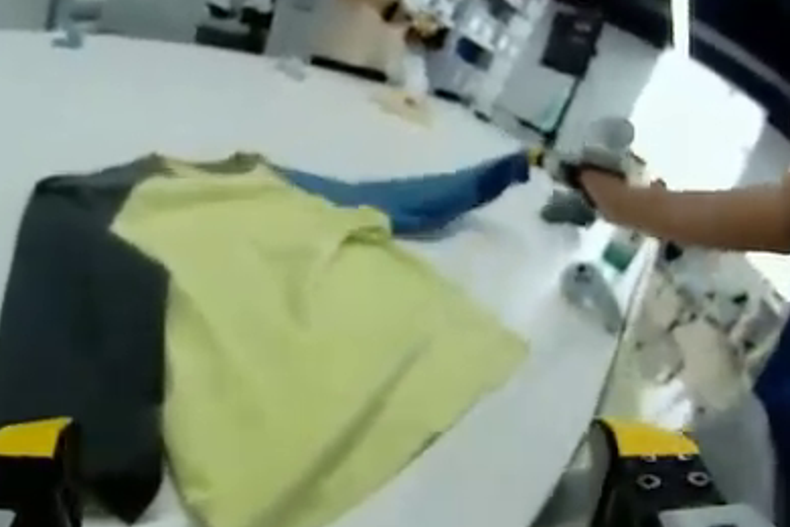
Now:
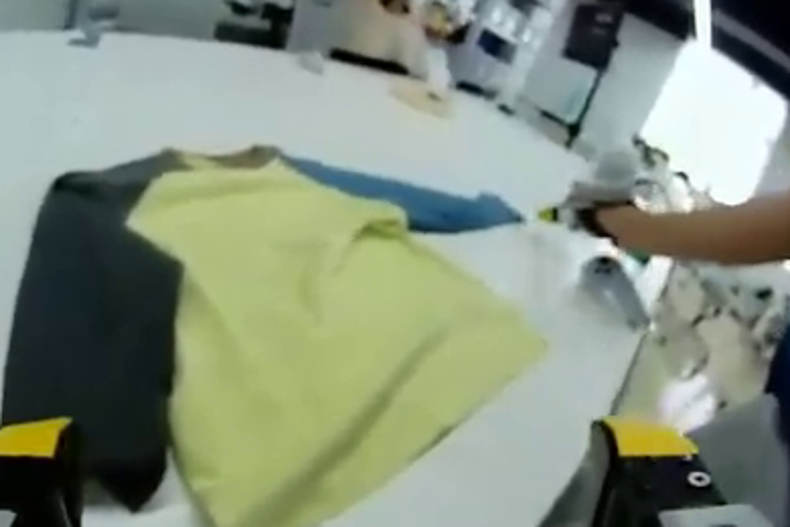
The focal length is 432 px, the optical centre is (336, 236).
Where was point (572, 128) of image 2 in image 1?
[548, 136]
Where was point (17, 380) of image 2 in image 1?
[4, 386]
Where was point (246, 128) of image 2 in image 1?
[228, 134]
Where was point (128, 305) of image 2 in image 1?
[117, 311]
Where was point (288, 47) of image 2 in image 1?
[267, 52]
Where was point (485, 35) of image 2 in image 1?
[463, 43]
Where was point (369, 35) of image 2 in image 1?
[350, 42]
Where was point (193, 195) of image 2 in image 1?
[178, 201]
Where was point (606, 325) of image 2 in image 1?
[585, 330]
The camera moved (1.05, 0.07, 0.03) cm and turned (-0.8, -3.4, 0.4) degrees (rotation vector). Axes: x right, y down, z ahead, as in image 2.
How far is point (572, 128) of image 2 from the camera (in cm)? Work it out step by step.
In image 1: (548, 136)
Lens distortion: too large to triangulate
Depth ≈ 197.0 cm
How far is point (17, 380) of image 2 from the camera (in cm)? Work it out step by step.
In image 1: (4, 386)
Lens distortion: too large to triangulate
Depth ≈ 18.0 cm
